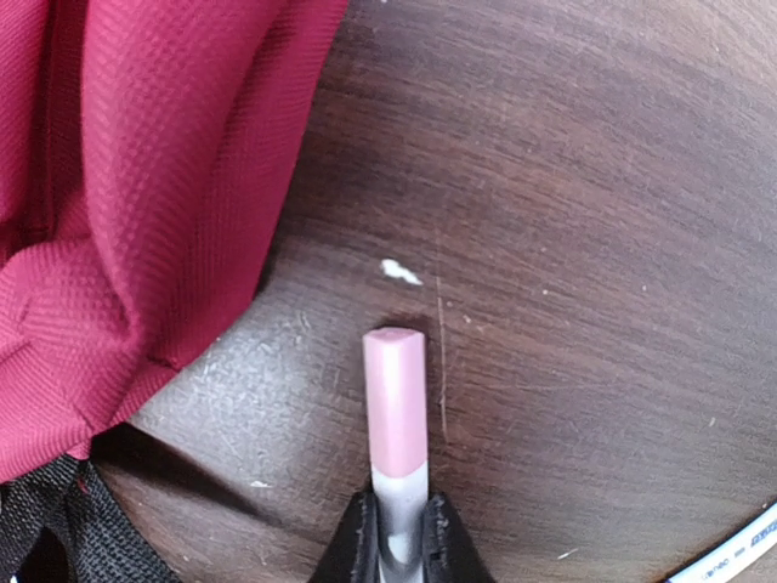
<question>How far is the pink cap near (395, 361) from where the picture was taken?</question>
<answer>3.1 inches</answer>
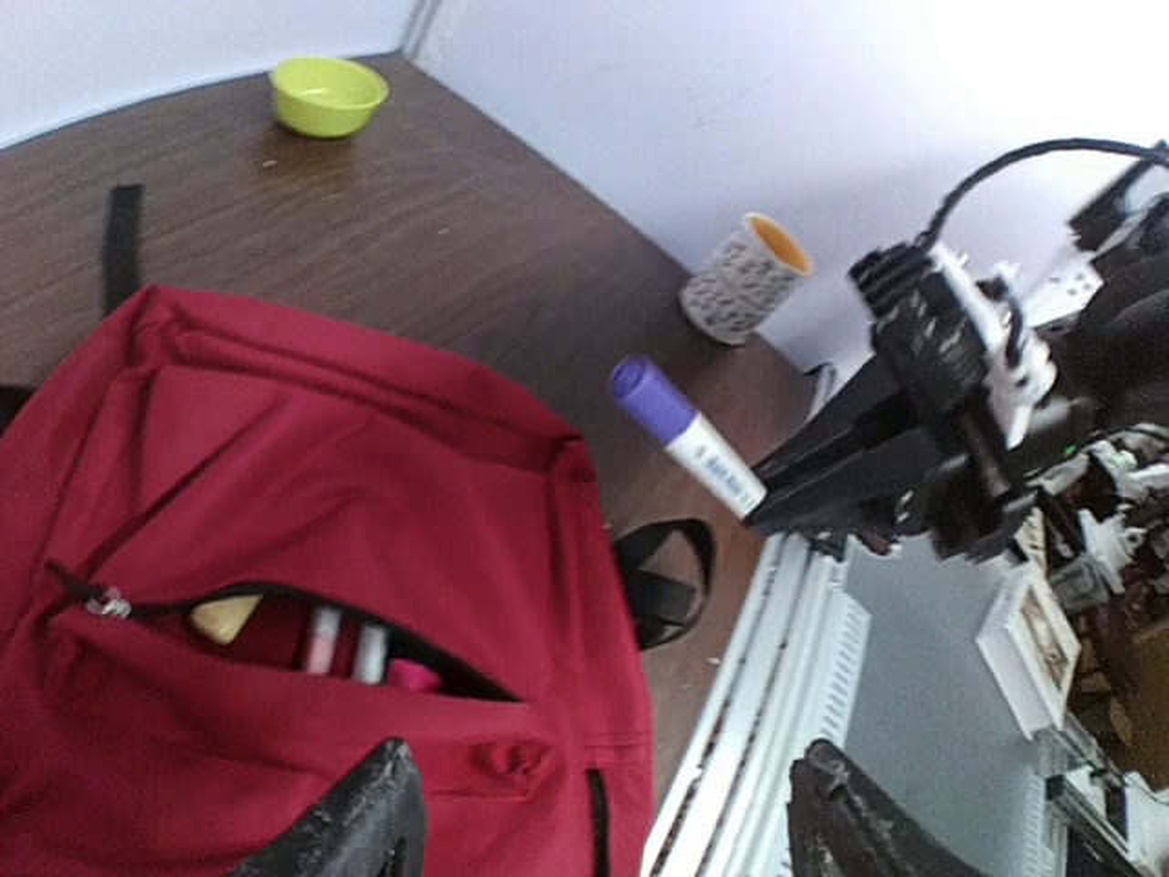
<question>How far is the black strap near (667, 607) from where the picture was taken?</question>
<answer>13.8 inches</answer>
